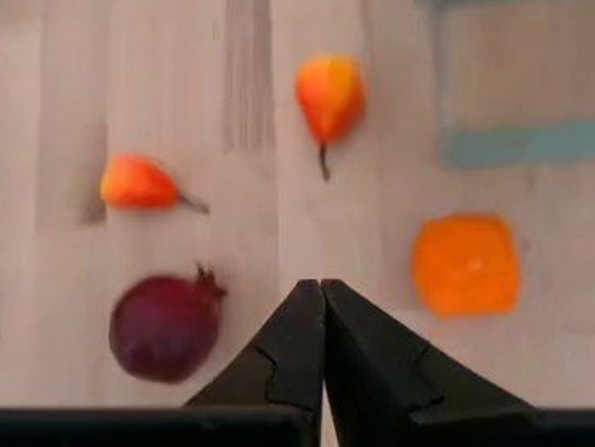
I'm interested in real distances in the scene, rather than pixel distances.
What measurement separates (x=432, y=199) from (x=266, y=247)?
7.6cm

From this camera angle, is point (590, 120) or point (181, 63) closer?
point (590, 120)

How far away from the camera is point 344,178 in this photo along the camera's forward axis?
23.2 cm

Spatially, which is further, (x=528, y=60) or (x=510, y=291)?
(x=528, y=60)

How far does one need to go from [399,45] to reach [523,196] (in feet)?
0.27

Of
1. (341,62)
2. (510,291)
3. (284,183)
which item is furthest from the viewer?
(284,183)

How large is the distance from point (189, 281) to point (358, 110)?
0.10m

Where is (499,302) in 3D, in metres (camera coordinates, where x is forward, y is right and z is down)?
(0.192, 0.072, 0.028)

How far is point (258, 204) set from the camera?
24.2 cm

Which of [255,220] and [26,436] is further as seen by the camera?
[255,220]

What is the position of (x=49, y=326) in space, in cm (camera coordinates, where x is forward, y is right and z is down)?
(26.5, -13.0, 5.4)

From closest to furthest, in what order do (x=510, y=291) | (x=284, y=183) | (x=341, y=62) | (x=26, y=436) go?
(x=26, y=436), (x=510, y=291), (x=341, y=62), (x=284, y=183)

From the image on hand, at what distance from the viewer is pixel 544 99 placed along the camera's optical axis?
21.4 centimetres

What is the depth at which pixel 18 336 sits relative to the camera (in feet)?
0.89

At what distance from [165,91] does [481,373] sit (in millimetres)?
195

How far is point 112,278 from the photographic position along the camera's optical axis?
10.17 inches

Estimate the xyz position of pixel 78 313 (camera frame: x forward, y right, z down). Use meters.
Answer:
(0.261, -0.113, 0.046)

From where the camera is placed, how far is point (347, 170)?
23.2 cm

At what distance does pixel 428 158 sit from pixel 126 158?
0.446 feet

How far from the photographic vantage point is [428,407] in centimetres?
5.8

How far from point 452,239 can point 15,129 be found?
0.24m

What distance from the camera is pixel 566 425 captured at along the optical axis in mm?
35

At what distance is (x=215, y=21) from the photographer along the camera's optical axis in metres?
0.26
